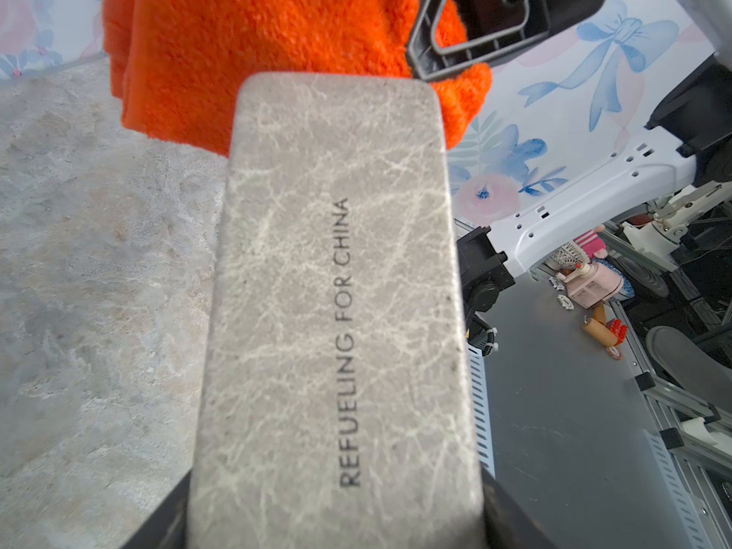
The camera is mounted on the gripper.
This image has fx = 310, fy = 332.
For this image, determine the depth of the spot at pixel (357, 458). About 6.7 centimetres
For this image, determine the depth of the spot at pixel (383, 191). About 9.5 centimetres
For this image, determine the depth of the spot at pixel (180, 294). About 36.0 centimetres
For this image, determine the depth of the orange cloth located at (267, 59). About 10.9 centimetres
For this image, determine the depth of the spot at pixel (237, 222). About 8.6 centimetres
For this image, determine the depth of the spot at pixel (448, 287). About 8.5 centimetres
